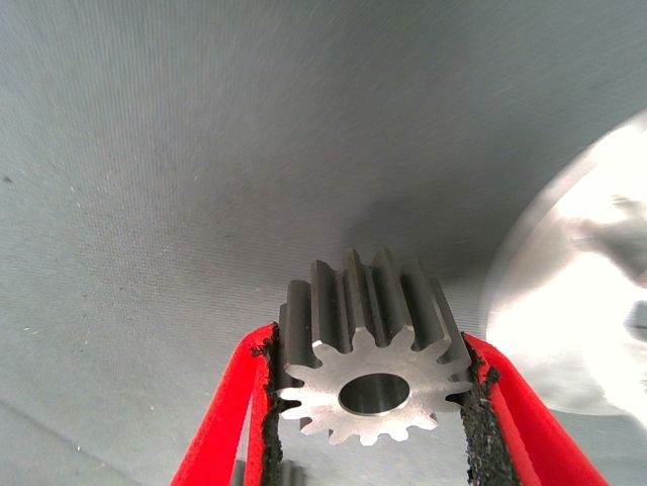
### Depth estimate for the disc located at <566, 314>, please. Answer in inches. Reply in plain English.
Measured from the camera, the disc located at <566, 314> is 4.8 in away.

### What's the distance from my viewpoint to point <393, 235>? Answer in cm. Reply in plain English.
Point <393, 235> sits 10.8 cm from the camera.

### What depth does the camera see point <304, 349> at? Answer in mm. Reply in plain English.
The depth of point <304, 349> is 78 mm.

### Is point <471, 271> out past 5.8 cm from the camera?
yes

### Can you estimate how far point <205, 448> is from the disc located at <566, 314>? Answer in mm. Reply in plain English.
A straight line from the disc located at <566, 314> to point <205, 448> would be 112 mm long.

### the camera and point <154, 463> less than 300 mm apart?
yes

